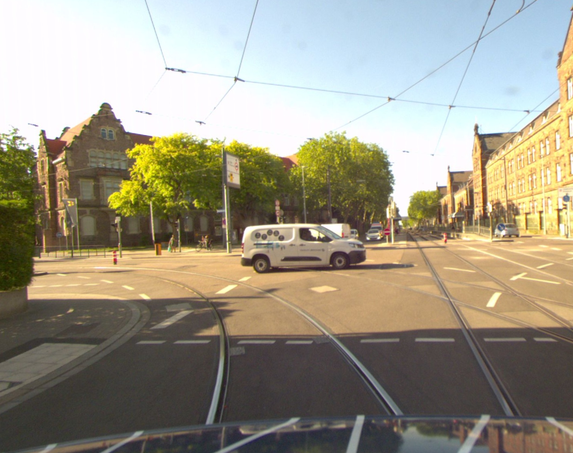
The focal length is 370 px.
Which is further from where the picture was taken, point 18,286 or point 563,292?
point 18,286

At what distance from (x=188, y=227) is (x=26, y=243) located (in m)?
50.6

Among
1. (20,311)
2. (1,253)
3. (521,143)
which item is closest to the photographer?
(1,253)

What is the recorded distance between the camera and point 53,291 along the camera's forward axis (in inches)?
584

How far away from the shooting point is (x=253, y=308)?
8.62 m

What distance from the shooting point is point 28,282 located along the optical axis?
31.7ft

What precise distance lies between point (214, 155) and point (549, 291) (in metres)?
41.2

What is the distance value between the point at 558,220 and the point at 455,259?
83.8 ft

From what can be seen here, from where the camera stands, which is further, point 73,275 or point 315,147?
point 315,147

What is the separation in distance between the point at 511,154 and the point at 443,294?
60.6 meters

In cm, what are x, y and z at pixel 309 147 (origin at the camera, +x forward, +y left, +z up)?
(5589, -398, 1175)

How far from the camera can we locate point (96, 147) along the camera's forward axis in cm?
5769

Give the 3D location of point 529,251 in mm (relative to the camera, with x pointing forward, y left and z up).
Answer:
(16851, -12513, -1277)

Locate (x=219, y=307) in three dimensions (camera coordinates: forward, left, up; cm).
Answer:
(903, 141, -189)

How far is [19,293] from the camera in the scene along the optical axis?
9.35 m

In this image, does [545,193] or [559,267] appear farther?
[545,193]

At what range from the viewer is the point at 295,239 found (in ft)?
45.6

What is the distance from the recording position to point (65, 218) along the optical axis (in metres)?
51.0

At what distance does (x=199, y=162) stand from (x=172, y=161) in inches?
228

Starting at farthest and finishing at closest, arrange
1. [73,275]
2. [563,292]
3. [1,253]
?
1. [73,275]
2. [1,253]
3. [563,292]

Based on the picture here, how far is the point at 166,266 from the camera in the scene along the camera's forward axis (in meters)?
21.8

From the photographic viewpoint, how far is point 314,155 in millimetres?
55053

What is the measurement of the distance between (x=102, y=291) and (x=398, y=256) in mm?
12537
